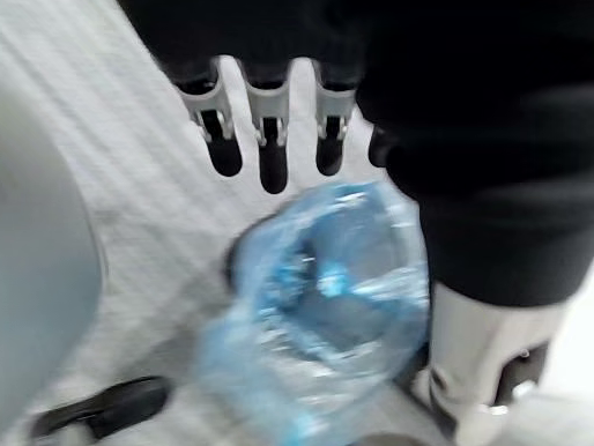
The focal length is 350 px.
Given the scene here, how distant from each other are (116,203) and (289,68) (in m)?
0.510

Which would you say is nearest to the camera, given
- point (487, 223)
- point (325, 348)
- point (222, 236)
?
point (487, 223)

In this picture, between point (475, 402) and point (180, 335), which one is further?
point (180, 335)

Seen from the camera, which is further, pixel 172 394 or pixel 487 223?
pixel 172 394

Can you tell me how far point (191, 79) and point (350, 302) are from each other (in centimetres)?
42.9

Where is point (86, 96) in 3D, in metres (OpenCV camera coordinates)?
(-0.309, -0.185, 0.538)

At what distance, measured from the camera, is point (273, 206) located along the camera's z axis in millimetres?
648

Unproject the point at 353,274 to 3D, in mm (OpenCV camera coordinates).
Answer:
(80, 72, 487)

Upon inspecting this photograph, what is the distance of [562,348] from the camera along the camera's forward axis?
0.443 metres

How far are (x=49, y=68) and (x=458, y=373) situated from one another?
64.3cm

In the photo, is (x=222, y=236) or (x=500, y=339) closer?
(x=500, y=339)

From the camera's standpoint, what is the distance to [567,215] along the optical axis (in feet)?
0.173

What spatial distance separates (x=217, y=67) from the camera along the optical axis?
107 mm

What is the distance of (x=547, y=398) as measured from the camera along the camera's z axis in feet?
1.423

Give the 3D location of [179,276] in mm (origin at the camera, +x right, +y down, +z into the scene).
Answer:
(-190, 87, 566)

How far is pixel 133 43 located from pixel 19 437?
0.588 m

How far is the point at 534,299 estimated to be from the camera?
60 millimetres

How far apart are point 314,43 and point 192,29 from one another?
0.024m

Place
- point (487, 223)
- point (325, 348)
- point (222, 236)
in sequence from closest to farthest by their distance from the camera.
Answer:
1. point (487, 223)
2. point (325, 348)
3. point (222, 236)

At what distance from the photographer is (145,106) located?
57.1cm

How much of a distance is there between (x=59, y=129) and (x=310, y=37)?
572mm

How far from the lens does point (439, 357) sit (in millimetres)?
74

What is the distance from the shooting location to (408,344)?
41.8 cm
